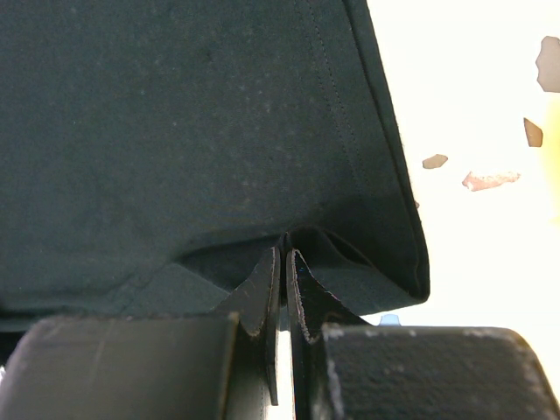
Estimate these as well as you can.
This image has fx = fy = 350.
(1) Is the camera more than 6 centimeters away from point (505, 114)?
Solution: yes
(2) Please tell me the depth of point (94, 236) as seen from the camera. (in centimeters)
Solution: Its depth is about 24.6 centimeters.
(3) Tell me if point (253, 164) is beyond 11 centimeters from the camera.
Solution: yes
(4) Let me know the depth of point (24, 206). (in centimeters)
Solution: Estimated at 26.1 centimeters.
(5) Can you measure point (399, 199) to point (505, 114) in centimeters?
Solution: The distance is about 5.3 centimeters.
